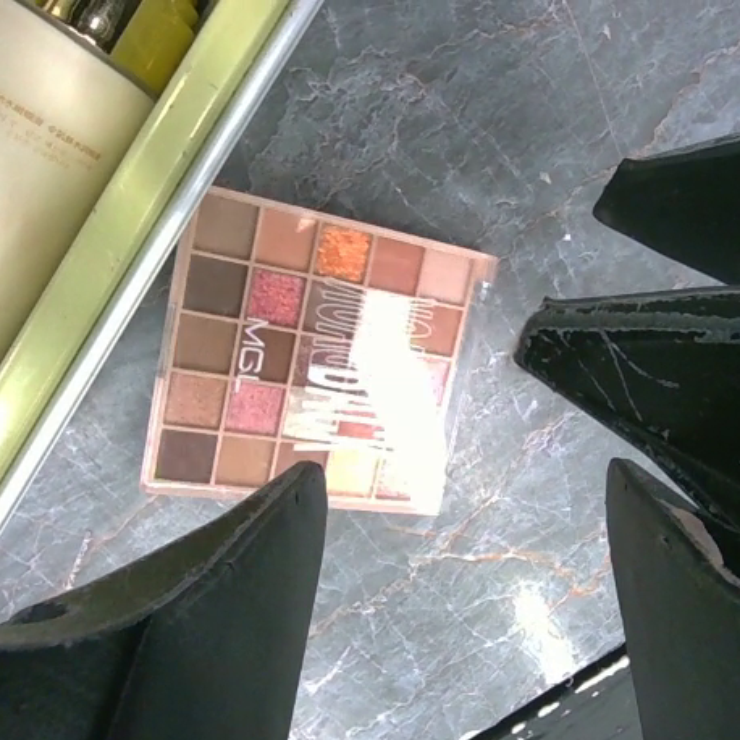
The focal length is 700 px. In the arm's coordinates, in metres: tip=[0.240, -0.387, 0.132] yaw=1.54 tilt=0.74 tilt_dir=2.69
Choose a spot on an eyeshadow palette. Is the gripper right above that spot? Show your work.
Eyeshadow palette: pixel (322, 299)
Going straight down, the gripper lands at: (353, 377)
Error right in the picture ≈ -0.011 m
Error up in the picture ≈ 0.030 m
Picture right, in the arm's axes = (cos(yaw), sin(yaw)) = (cos(1.54), sin(1.54)) = (0.031, 1.000)
Picture up, in the arm's axes = (-sin(yaw), cos(yaw)) = (-1.000, 0.031)
Move = error right × picture right + error up × picture up = -0.011 × (0.031, 1.000) + 0.030 × (-1.000, 0.031) = (-0.030, -0.010) m
Target = tip + move = (0.240, -0.387) + (-0.030, -0.010) = (0.210, -0.397) m
Distance to move = √((-0.030)² + (-0.010)²) = 0.032 m
Lined up (within 0.02 m)? 0.032 ≥ 0.02, so no
